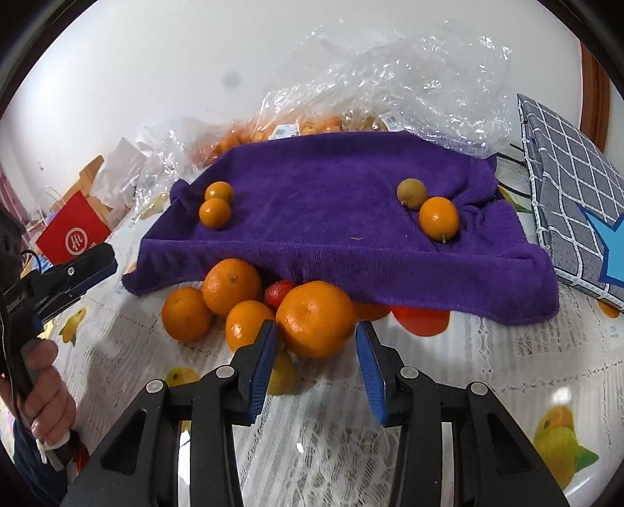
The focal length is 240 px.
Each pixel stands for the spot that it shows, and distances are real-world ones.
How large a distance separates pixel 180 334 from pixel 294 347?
89 millimetres

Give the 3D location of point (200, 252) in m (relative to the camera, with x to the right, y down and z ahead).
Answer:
(-0.090, -0.010, 0.171)

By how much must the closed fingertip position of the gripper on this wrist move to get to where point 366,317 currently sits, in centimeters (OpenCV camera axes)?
(3.0, -0.4, 1.7)

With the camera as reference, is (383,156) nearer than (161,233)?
No

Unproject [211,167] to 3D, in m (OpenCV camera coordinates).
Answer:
(-0.143, -0.135, 0.286)

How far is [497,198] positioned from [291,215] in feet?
0.619

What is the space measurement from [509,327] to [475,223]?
92 mm

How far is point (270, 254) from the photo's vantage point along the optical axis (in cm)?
14.8

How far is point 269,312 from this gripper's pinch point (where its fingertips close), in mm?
31

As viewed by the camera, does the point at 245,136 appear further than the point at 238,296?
Yes

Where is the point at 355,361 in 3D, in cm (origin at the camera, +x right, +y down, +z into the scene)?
(2.2, 5.4, 12.9)

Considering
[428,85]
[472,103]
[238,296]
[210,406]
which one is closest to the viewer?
[210,406]

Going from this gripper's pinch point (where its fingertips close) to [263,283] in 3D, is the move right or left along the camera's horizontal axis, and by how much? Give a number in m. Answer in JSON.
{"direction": "left", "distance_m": 0.037}

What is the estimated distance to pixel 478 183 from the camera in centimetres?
17.2

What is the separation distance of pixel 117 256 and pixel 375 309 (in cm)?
35.4

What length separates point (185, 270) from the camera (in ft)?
0.634

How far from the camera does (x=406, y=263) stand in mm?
125

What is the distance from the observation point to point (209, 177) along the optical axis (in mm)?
279

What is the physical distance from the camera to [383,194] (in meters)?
0.217

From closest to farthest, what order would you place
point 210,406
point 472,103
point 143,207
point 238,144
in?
point 210,406
point 472,103
point 143,207
point 238,144

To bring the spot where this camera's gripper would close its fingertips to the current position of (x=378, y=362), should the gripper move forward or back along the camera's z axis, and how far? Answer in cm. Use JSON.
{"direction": "back", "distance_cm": 4.4}

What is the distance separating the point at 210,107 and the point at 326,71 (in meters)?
0.301

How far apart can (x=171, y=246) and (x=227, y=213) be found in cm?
6.7

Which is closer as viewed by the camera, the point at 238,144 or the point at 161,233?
the point at 161,233

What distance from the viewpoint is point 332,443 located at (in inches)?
3.90

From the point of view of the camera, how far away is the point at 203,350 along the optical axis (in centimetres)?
15.0

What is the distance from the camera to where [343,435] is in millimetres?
101
